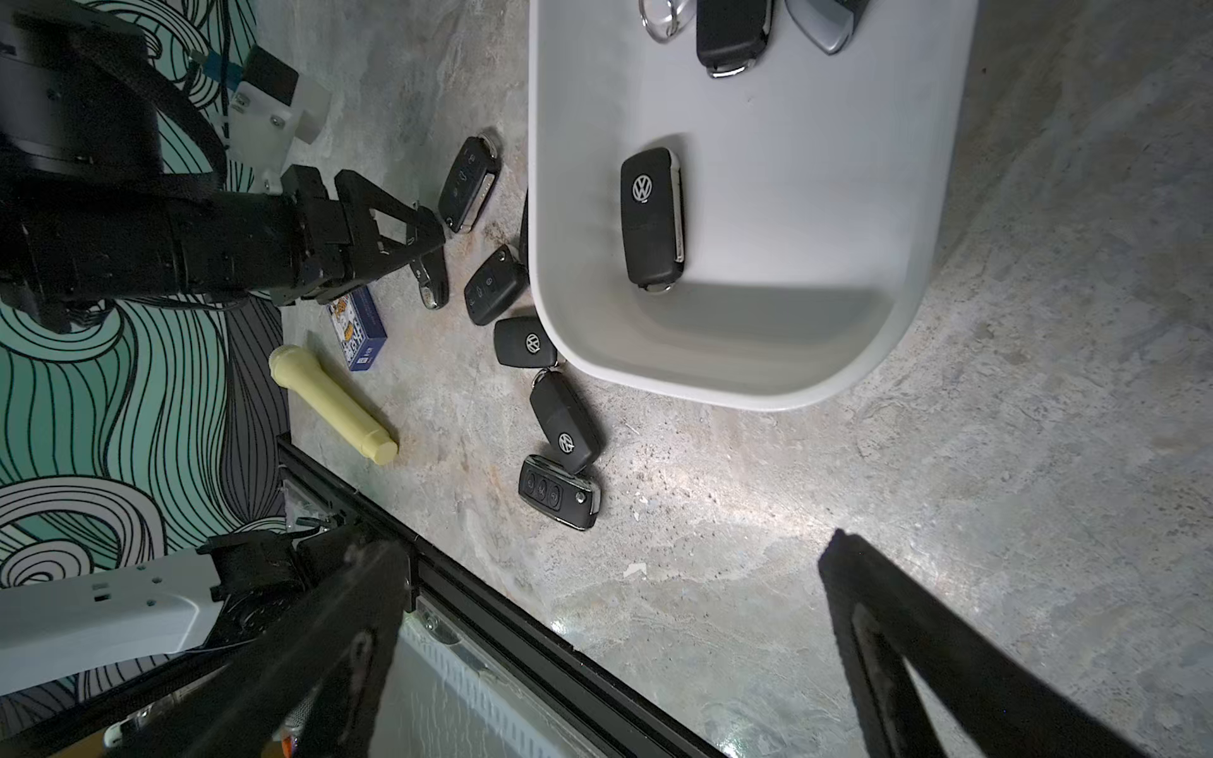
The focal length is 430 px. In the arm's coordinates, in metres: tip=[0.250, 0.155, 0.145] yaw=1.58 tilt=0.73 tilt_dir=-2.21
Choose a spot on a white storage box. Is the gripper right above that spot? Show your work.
White storage box: pixel (810, 146)
Where the gripper would land: (784, 474)
Error right in the image: about 0.010 m
Error up in the image: about 0.143 m
Image right, in the arm's axes = (cos(yaw), sin(yaw)) = (cos(1.58), sin(1.58)) = (-0.009, 1.000)
Image up, in the arm's axes = (-sin(yaw), cos(yaw)) = (-1.000, -0.009)
Move = error right * image right + error up * image up = 0.010 * (-0.009, 1.000) + 0.143 * (-1.000, -0.009) = (-0.143, 0.009) m
Target = tip + move = (0.250, 0.155) + (-0.143, 0.009) = (0.107, 0.164) m
Distance to move = sqrt((-0.143)^2 + 0.009^2) = 0.143 m
Lined up (within 0.02 m)? 0.143 >= 0.02, so no
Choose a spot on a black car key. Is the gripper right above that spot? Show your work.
Black car key: pixel (566, 424)
Where the gripper would land: (784, 474)
Error right in the image: about -0.134 m
Error up in the image: about 0.011 m
Image right, in the arm's axes = (cos(yaw), sin(yaw)) = (cos(1.58), sin(1.58)) = (-0.009, 1.000)
Image up, in the arm's axes = (-sin(yaw), cos(yaw)) = (-1.000, -0.009)
Move = error right * image right + error up * image up = -0.134 * (-0.009, 1.000) + 0.011 * (-1.000, -0.009) = (-0.010, -0.134) m
Target = tip + move = (0.250, 0.155) + (-0.010, -0.134) = (0.240, 0.021) m
Distance to move = sqrt((-0.010)^2 + (-0.134)^2) = 0.134 m
Lined up (within 0.02 m)? 0.134 >= 0.02, so no
